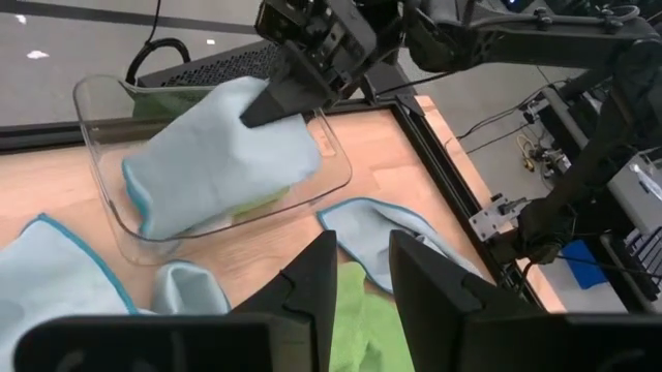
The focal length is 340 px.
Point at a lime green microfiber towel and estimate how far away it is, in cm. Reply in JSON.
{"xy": [368, 345], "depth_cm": 41.6}
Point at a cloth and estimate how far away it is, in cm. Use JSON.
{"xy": [214, 165], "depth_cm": 29.0}
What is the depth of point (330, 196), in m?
0.523
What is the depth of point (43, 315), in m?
0.259
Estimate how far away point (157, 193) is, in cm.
30.9
